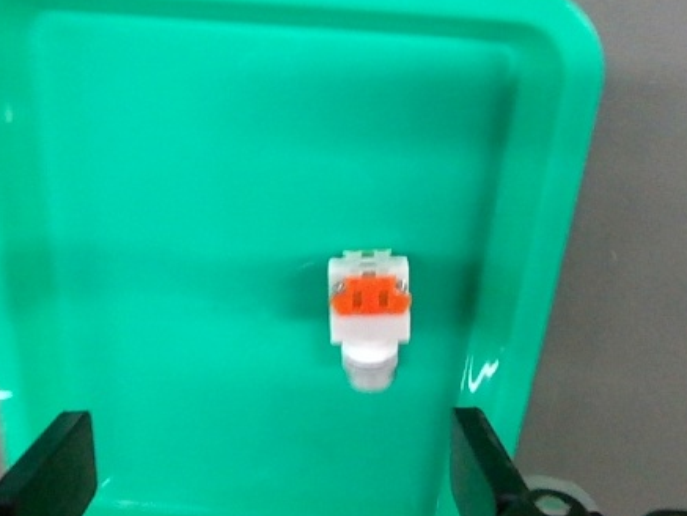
[request] Relative to the gripper's current aim, how far over and up or down is the green tray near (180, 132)?
[reply] Left 50 mm, up 91 mm
[request] fingertips to the green tray, forward component along the approach axis only?
[reply] 121 mm
